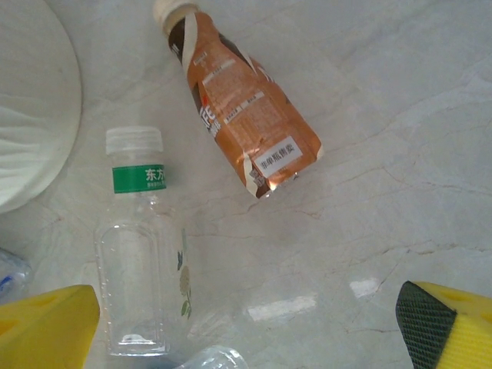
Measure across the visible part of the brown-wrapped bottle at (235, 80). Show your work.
Actual span ≈ 5.2 cm
Opposite edges: (196, 108), (260, 63)
Span in the image = sqrt((260 - 196)^2 + (108 - 63)^2) = 78 px
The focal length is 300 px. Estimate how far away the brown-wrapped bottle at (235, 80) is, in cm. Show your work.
Distance = focal length * actual span / span in the image = 300 * 5.2 / 78 = 20.0 cm
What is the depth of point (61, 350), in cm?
7.7
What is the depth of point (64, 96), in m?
0.227
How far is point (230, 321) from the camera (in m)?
0.261
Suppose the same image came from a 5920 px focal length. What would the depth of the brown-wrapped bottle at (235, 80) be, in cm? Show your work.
Distance = focal length * actual span / span in the image = 5920 * 5.2 / 78 = 394.7 cm
